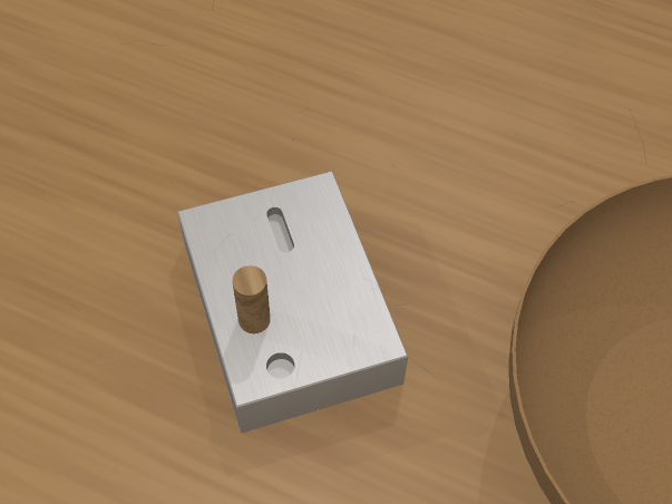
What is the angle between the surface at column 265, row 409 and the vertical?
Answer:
0 deg
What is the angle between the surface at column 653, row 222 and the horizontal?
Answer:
61 deg
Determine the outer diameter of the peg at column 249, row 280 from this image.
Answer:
11mm
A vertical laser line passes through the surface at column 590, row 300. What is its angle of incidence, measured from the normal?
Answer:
38 deg
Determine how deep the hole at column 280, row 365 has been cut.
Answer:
5mm
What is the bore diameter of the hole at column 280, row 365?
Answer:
9mm
